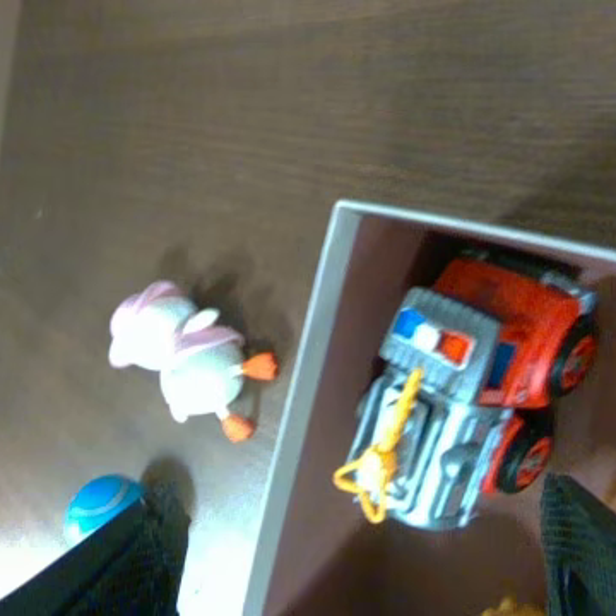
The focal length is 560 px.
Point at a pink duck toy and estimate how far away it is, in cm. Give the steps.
Position in the image: (171, 341)
Opposite edges: (165, 395), (221, 326)
Size in pixels = sqrt((221 - 165)**2 + (395 - 326)**2) = 89 px
Physical size ~ 5.4 cm
Distance = focal length * physical size / size in pixels = 560 * 5.4 / 89 = 34.0 cm
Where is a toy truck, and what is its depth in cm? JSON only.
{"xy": [491, 332], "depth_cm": 18.0}
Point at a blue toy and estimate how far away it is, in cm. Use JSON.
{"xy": [110, 493], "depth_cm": 39.8}
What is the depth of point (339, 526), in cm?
23.6
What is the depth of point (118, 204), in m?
0.495
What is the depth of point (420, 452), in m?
0.188
